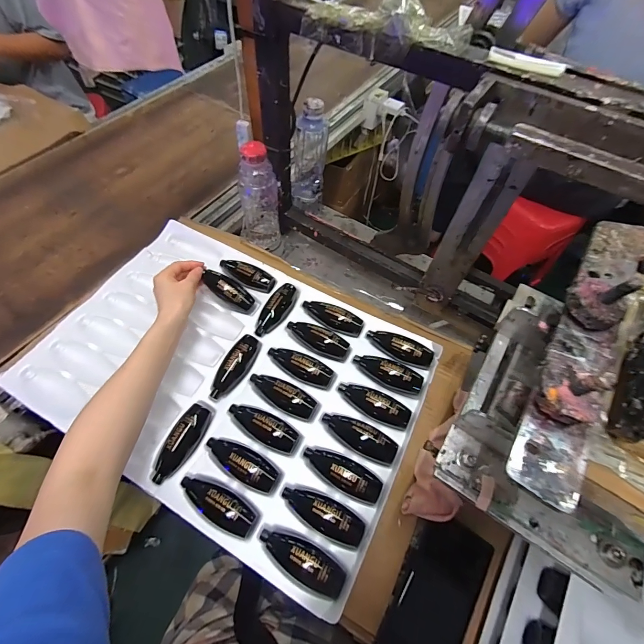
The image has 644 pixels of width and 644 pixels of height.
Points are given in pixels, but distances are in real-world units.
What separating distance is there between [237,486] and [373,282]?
1.329 ft

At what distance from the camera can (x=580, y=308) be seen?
0.209m

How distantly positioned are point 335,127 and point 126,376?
94.8 cm

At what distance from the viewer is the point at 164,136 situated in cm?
94.1

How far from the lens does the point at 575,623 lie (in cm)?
31.1

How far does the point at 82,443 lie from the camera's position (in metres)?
0.339

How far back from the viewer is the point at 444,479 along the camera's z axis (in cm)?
25.9

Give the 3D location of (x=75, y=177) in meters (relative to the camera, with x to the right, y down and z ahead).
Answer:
(-0.620, -0.363, 0.835)

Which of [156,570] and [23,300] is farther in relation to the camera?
[156,570]

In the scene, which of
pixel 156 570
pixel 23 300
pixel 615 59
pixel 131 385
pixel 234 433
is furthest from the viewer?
pixel 156 570

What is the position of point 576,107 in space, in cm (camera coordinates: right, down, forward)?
(21.4, -18.2, 29.2)

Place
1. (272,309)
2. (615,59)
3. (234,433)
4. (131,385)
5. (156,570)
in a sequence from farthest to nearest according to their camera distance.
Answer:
(156,570) > (615,59) > (272,309) > (234,433) > (131,385)

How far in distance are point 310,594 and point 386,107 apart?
1.213 m

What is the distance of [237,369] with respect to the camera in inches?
19.74

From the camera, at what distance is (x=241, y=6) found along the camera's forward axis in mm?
398

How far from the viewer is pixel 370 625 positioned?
389 mm

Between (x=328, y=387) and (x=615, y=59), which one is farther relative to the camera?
(x=615, y=59)

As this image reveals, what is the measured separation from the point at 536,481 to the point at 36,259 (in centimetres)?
88.8

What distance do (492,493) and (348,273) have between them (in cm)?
45.5

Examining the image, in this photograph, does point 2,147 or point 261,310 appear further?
point 2,147

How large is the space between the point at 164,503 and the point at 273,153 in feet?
1.682

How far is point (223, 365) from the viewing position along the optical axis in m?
0.496

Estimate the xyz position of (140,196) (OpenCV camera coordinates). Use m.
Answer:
(-0.421, -0.291, 0.773)
